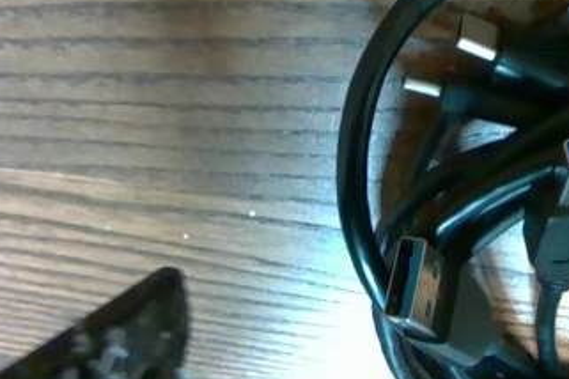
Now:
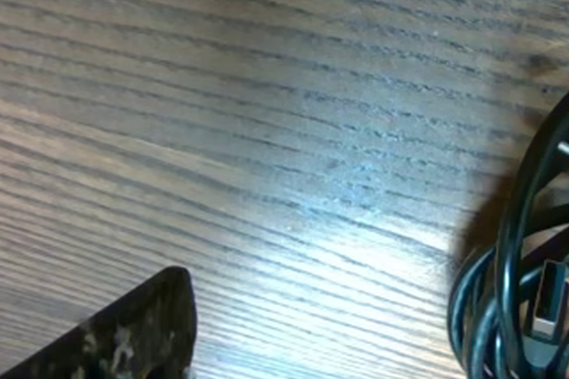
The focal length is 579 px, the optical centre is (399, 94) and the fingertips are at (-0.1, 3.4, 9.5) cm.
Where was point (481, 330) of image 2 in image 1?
[386, 329]
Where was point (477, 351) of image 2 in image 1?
[394, 354]
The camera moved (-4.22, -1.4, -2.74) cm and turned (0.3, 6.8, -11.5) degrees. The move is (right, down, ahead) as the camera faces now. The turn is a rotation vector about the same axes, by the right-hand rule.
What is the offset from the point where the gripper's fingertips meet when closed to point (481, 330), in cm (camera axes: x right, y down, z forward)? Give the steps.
Match in image 1: (386, 329)
Lens distortion: small
With the camera's turn undone = (386, 329) rotated by (-0.3, -6.8, 11.5) degrees = (269, 322)
Shift in x = 269 - 481 = -212 px
Pixels from centre = 269 - 399 = -130 px
Depth = (focal length * move right - pixels from centre * move ahead) / shift = (579 * (-4.22) - (-130) * (-2.74)) / (-212) = (-2443.38 - 356.2) / (-212) = -2799.58 / (-212) = 13.2 cm
Right of the camera = (x - centre x) * depth / focal length = (481 - 399) * 13.2 / 579 = 1.9 cm
Down from the camera = (y - centre y) * depth / focal length = (330 - 94) * 13.2 / 579 = 5.4 cm
Offset = (right, down, depth) - fingertips = (1.9, 5.4, 13.2) - (-0.1, 3.4, 9.5) = (2.0, 2.0, 3.7) cm
Between the fingers? no
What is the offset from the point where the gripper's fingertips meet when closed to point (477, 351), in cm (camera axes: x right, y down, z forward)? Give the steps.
Match in image 1: (394, 354)
Lens distortion: small
With the camera's turn undone = (394, 354) rotated by (-0.3, -6.8, 11.5) degrees = (272, 348)
Shift in x = 272 - 477 = -205 px
Pixels from centre = 272 - 399 = -127 px
Depth = (focal length * move right - pixels from centre * move ahead) / shift = (579 * (-4.22) - (-127) * (-2.74)) / (-205) = (-2443.38 - 347.98) / (-205) = -2791.36 / (-205) = 13.6 cm
Right of the camera = (x - centre x) * depth / focal length = (477 - 399) * 13.6 / 579 = 1.8 cm
Down from the camera = (y - centre y) * depth / focal length = (351 - 94) * 13.6 / 579 = 6.0 cm
Offset = (right, down, depth) - fingertips = (1.8, 6.0, 13.6) - (-0.1, 3.4, 9.5) = (1.9, 2.6, 4.1) cm
Between the fingers? no
